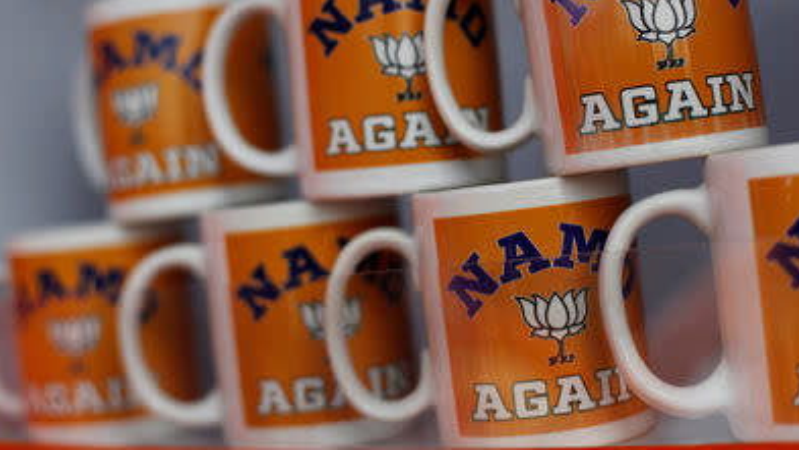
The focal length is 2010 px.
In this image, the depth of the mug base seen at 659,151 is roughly 732 mm.
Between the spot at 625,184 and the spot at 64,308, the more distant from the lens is the spot at 64,308.
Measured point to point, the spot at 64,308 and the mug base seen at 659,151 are 303 mm apart.
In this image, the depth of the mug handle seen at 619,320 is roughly 699 mm.
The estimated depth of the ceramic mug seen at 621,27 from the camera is 730 mm.
